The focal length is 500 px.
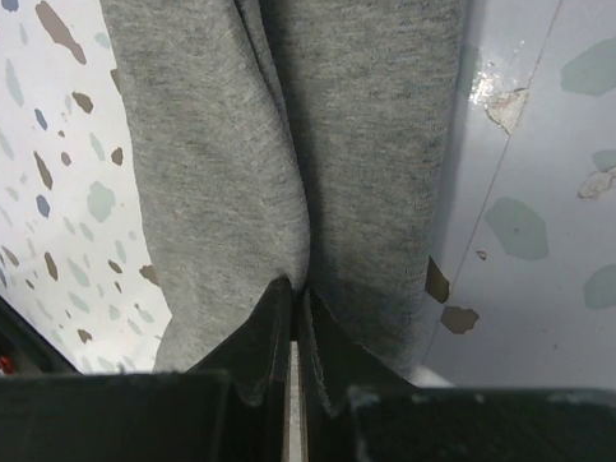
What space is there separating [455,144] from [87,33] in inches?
5.35

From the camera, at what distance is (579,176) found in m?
0.096

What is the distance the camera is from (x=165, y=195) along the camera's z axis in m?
0.166

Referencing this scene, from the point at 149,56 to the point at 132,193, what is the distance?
0.071 m

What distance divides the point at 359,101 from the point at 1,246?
0.308 meters

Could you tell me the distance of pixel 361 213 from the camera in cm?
12.7

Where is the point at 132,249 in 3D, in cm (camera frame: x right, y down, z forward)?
(-7.7, 0.8, 21.8)

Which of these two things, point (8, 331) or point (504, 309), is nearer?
point (504, 309)

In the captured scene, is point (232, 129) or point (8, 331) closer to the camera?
point (232, 129)

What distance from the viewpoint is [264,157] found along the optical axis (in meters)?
0.130

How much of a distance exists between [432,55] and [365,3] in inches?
0.73

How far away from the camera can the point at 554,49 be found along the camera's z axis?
0.293ft

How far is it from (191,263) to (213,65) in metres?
0.071

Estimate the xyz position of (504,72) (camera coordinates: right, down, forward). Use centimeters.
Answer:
(3.8, -3.0, 9.6)

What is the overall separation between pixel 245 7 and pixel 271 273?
0.073 metres

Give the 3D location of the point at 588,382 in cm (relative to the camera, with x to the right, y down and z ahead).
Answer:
(6.3, 3.4, 11.2)

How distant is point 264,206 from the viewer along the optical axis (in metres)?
0.138

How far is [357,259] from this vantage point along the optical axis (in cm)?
13.3

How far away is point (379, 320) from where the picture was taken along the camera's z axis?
13.8 cm

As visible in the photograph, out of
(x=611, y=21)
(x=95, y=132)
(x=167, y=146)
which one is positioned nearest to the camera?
(x=611, y=21)

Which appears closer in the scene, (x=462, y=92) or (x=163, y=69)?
(x=462, y=92)

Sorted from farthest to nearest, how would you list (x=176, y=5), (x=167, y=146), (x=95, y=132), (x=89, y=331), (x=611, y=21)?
(x=89, y=331) → (x=95, y=132) → (x=167, y=146) → (x=176, y=5) → (x=611, y=21)

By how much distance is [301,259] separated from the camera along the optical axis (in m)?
0.139
